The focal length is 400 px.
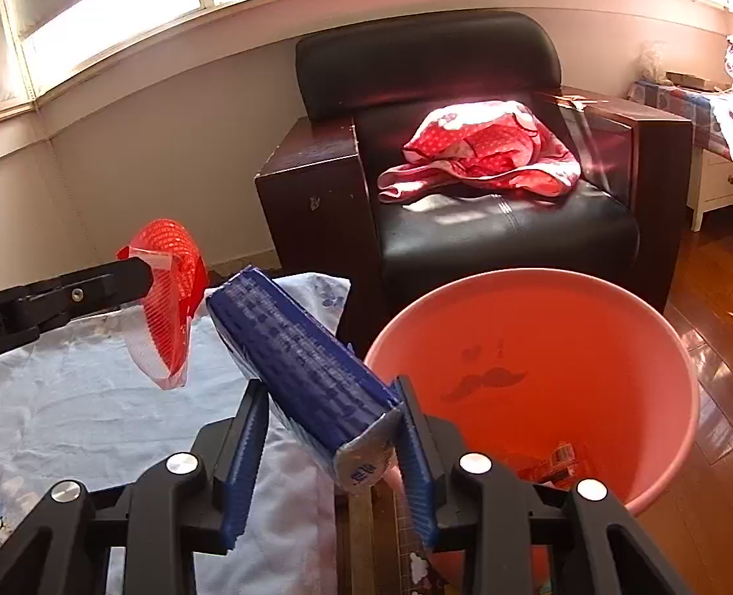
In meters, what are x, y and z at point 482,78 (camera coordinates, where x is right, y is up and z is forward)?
(0.349, 0.624, 1.002)

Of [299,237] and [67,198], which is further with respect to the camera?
[67,198]

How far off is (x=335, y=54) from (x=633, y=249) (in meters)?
0.914

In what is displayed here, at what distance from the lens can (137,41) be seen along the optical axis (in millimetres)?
943

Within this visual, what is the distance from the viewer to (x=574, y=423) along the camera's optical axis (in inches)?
13.05

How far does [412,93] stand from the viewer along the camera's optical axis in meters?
1.022

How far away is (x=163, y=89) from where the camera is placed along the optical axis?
1.086 m

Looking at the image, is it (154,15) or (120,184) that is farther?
(120,184)

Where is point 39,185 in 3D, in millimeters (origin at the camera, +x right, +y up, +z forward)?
(-1175, 405, 1054)

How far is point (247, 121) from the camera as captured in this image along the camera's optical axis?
120.6 centimetres

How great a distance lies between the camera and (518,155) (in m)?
0.868

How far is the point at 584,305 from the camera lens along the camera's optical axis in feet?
0.956

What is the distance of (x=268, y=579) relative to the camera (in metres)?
0.172

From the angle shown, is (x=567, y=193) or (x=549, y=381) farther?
(x=567, y=193)

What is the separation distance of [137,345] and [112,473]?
0.565 feet

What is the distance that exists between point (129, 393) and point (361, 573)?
15.52 inches

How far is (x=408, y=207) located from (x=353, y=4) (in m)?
0.738

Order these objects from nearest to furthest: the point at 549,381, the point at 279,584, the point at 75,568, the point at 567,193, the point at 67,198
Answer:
the point at 75,568 < the point at 279,584 < the point at 549,381 < the point at 567,193 < the point at 67,198

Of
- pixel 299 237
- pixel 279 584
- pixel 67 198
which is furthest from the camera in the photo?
pixel 67 198

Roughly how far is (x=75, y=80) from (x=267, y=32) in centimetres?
69.9

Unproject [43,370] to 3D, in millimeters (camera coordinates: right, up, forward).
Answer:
(-409, -100, 386)

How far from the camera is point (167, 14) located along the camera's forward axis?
100.1cm

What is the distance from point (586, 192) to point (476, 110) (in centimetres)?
32.0
